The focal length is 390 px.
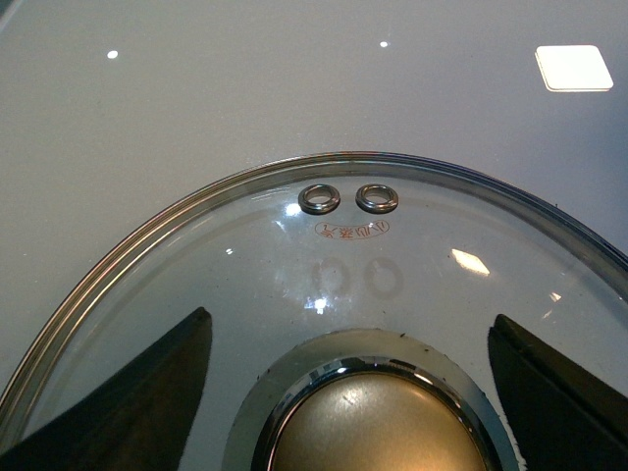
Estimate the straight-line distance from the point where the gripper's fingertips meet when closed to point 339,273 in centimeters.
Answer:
6.1

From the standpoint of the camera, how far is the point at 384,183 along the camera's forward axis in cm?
16.8

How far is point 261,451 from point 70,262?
0.13 m

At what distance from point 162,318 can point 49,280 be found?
0.180 feet

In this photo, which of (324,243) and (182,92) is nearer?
(324,243)

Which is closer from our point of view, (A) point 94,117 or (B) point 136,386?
(B) point 136,386

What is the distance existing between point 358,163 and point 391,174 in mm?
15

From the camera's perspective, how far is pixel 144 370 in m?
0.07

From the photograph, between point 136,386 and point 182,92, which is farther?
point 182,92

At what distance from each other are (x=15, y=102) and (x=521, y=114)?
28.6 cm

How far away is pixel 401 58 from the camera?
232 millimetres

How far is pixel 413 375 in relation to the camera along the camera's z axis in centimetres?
8.5

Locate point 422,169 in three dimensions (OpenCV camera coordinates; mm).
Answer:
(46, -31, 167)

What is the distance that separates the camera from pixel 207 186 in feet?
0.57

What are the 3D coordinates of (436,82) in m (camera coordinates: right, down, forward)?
(0.069, -0.089, 0.219)

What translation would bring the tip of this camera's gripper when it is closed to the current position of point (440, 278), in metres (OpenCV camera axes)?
(0.041, -0.007, 0.054)

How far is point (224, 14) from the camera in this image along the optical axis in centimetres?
26.6

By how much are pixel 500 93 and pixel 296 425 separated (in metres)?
0.21

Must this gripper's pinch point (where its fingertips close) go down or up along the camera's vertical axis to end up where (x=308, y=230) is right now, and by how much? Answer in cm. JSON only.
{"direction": "up", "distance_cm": 2.6}

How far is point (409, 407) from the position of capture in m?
0.08

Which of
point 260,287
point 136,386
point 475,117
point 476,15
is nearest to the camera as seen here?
point 136,386

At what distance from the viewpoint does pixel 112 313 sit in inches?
6.14

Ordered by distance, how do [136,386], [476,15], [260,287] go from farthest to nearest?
1. [476,15]
2. [260,287]
3. [136,386]

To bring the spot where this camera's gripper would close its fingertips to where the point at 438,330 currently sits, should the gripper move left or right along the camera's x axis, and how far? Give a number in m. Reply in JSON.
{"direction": "right", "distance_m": 0.038}

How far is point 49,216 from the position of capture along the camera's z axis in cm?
18.4

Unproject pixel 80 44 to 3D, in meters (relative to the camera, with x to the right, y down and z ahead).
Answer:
(-0.153, -0.130, 0.256)

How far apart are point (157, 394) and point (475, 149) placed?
17.6 centimetres
